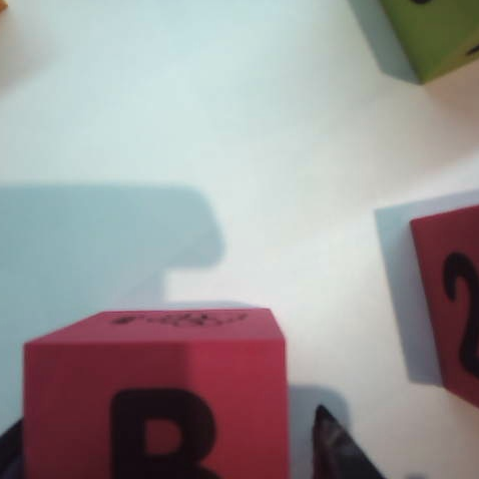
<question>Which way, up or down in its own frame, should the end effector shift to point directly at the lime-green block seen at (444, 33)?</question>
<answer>up</answer>
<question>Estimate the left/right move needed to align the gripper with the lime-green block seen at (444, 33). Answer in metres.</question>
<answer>right by 0.063m</answer>
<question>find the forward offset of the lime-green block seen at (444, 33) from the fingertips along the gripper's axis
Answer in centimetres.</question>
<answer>approximately 6.0cm</answer>
